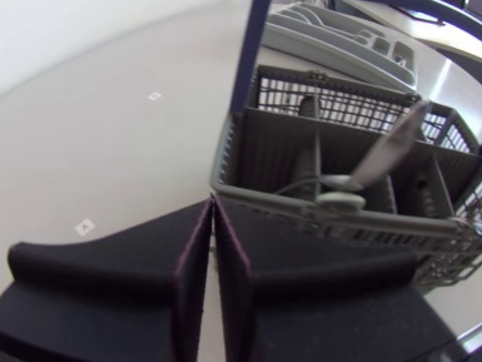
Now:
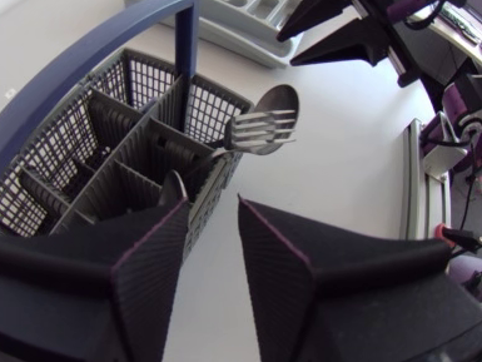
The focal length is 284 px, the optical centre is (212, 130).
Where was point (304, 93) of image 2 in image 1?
hidden
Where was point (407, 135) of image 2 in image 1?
out of view
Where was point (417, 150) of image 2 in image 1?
out of view
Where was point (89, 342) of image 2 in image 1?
on the gripper
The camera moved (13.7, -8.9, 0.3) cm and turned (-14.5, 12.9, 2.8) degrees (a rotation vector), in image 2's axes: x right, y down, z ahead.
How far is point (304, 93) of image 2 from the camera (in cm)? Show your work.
In image 1: hidden, so can't triangulate
Depth by eye ~ 45.2 cm
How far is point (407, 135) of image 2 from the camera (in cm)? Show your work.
In image 1: out of view, so can't triangulate
Depth by eye ~ 41.7 cm
